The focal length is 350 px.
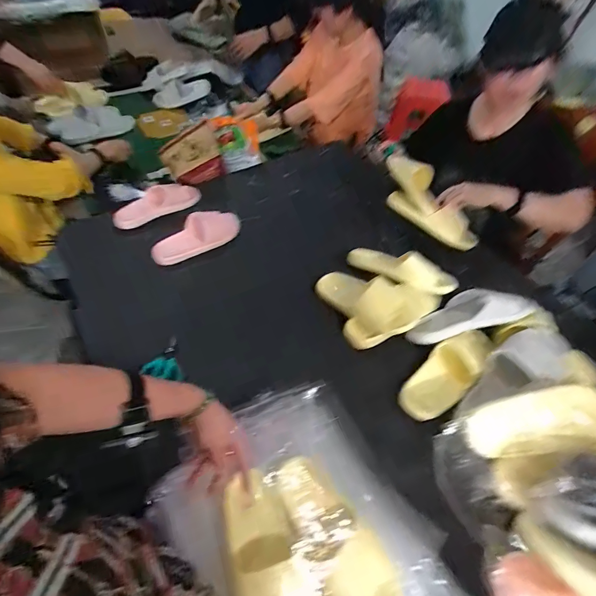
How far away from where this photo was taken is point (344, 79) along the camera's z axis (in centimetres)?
132.4

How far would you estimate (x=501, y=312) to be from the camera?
75.4 centimetres

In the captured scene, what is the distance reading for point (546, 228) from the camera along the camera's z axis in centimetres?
90.9

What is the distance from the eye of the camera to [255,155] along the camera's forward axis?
3.921 ft

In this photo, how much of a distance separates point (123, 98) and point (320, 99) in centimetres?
93.8

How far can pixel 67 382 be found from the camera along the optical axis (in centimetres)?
39.3

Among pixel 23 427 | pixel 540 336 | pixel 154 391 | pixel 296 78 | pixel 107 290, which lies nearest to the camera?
pixel 23 427

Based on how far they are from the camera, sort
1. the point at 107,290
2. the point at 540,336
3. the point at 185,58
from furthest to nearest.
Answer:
the point at 185,58 → the point at 107,290 → the point at 540,336

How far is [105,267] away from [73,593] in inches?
45.29

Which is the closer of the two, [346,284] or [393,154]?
[346,284]

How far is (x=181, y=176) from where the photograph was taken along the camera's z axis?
111.3 cm

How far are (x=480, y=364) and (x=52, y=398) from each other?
0.718 m

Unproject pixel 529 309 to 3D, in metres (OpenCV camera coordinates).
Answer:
(0.501, 0.025, 0.766)

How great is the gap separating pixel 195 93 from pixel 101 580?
70.90 inches

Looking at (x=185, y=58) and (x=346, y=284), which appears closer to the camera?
(x=346, y=284)

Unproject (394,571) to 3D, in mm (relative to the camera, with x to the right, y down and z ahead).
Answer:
(138, 392, 508)

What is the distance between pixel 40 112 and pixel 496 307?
193.2 cm

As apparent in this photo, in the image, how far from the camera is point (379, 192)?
102.6 cm

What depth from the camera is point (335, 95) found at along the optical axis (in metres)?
1.367

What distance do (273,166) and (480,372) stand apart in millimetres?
829

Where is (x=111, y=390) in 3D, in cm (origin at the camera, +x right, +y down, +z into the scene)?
(-21.4, 10.7, 40.6)

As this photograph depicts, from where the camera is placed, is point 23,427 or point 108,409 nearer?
point 23,427

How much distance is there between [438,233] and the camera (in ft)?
3.004
